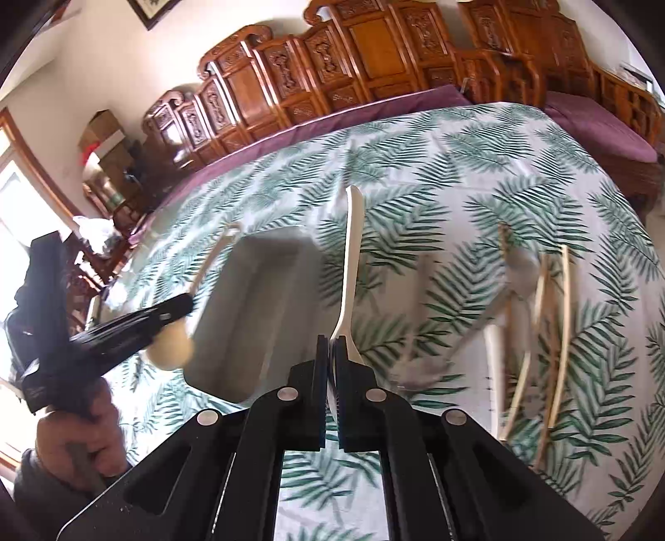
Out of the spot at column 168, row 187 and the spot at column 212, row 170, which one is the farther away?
The spot at column 168, row 187.
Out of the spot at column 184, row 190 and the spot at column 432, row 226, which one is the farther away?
The spot at column 184, row 190.
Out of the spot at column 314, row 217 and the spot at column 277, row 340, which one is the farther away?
The spot at column 314, row 217.
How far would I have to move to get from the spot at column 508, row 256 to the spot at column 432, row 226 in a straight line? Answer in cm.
That's roughly 10.0 cm.
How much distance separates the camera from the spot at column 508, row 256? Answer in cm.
Depth: 22.4 cm.
